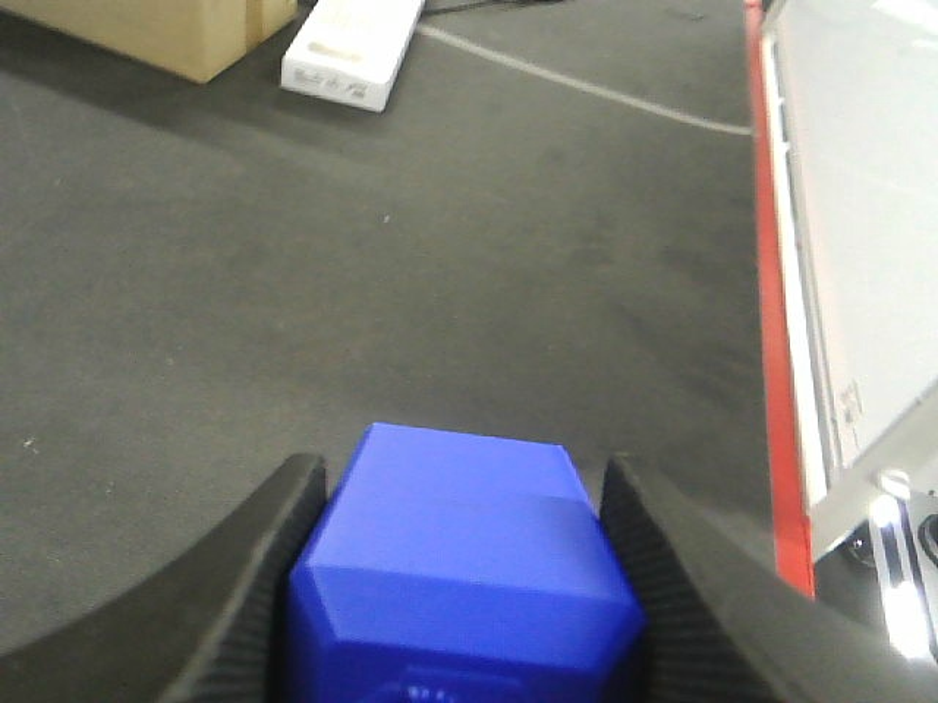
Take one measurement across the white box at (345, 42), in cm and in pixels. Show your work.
Real span: about 14.8 cm
Opposite edges: (300, 30), (402, 57)
Span in the image = sqrt((402 - 300)^2 + (57 - 30)^2) = 106 px
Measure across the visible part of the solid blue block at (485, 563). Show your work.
Real span: about 4.2 cm
Opposite edges: (298, 563), (616, 563)
Span in the image = 616 - 298 = 318 px
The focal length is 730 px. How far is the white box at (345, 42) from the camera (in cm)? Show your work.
Depth = focal length * real span / span in the image = 730 * 14.8 / 106 = 101.9 cm
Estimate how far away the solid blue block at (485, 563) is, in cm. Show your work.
Depth = focal length * real span / span in the image = 730 * 4.2 / 318 = 9.6 cm
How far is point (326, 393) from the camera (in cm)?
66.2
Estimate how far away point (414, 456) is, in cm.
13.1
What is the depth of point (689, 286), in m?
0.89
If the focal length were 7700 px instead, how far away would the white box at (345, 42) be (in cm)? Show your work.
Depth = focal length * real span / span in the image = 7700 * 14.8 / 106 = 1075.1 cm
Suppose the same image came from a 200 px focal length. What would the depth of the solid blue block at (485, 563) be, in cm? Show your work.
Depth = focal length * real span / span in the image = 200 * 4.2 / 318 = 2.6 cm
